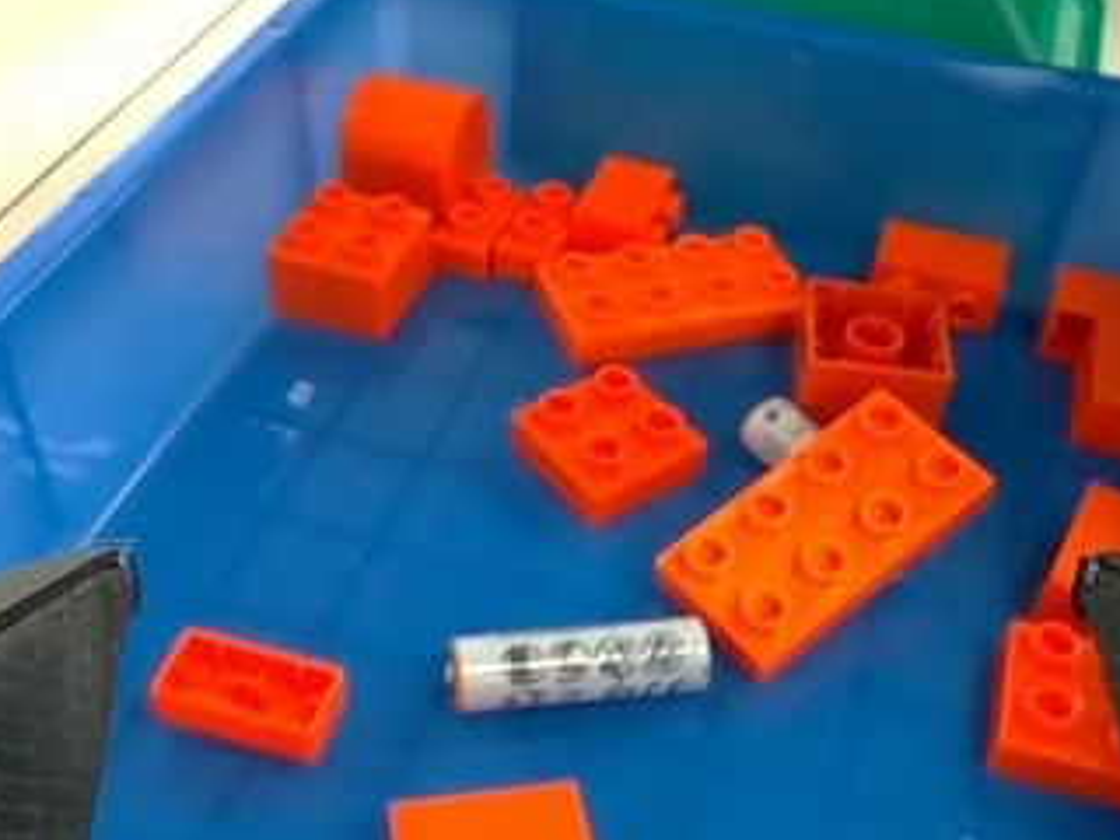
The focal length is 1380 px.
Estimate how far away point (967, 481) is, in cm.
26.2
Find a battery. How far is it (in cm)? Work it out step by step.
Location: (635, 659)
Edges: (450, 677), (707, 653)
Apparent span = √((707 − 450)² + (677 − 653)²) = 258 px
True span ≈ 4.6 cm
Distance from the camera = focal length × true span ÷ apparent span = 1380 × 4.6 ÷ 258 = 24.6 cm
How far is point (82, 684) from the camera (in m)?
0.089
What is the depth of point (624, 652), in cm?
24.1
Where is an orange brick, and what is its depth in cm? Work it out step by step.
Location: (775, 572)
Edges: (778, 470), (874, 590)
Apparent span = √((874 − 778)² + (590 − 470)²) = 154 px
True span ≈ 3.0 cm
Distance from the camera = focal length × true span ÷ apparent span = 1380 × 3.0 ÷ 154 = 26.9 cm
